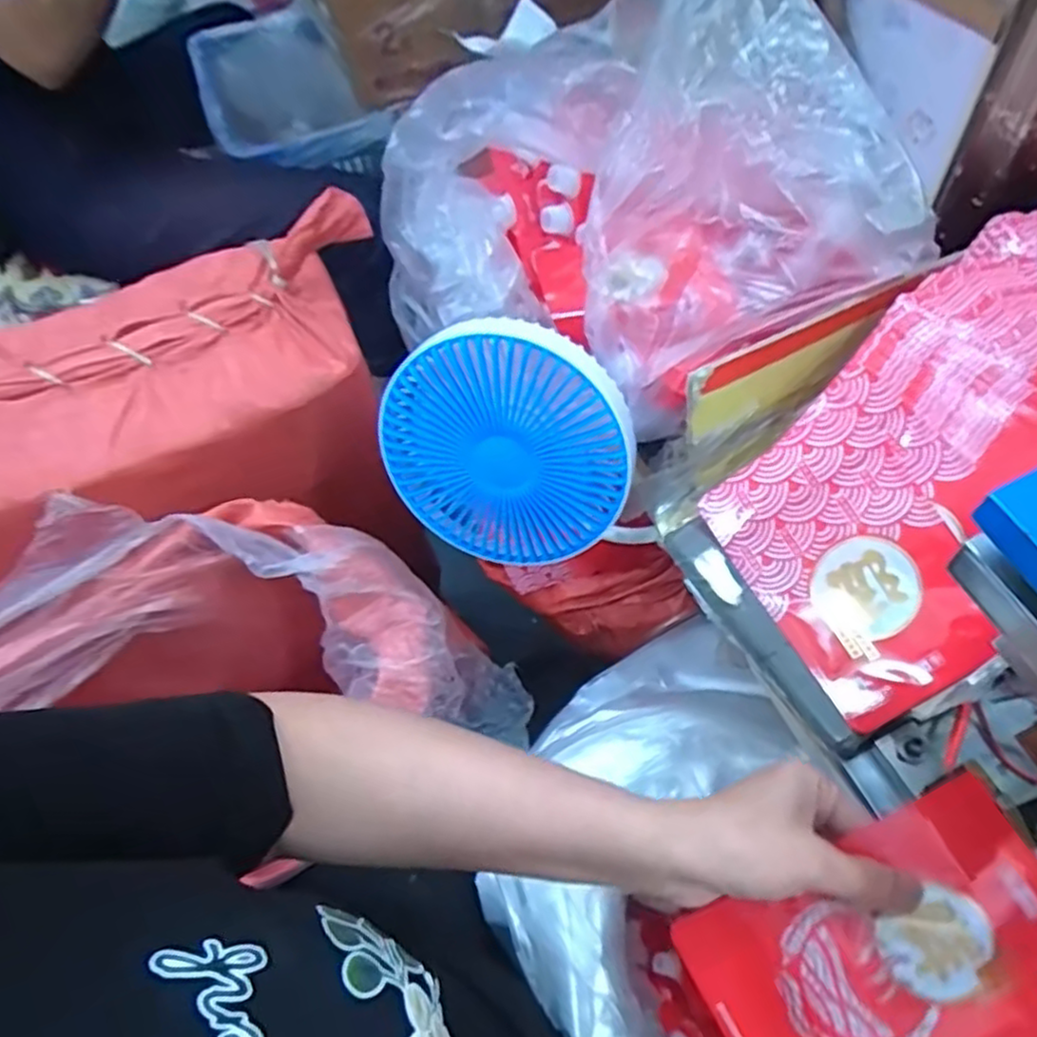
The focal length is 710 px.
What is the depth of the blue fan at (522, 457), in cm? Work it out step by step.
Edges: (379, 441), (636, 441)
True size ≈ 17.3 cm
Apparent size = 636 - 379 = 257 px
Distance from the camera = focal length * true size / apparent size = 710 * 17.3 / 257 = 47.8 cm
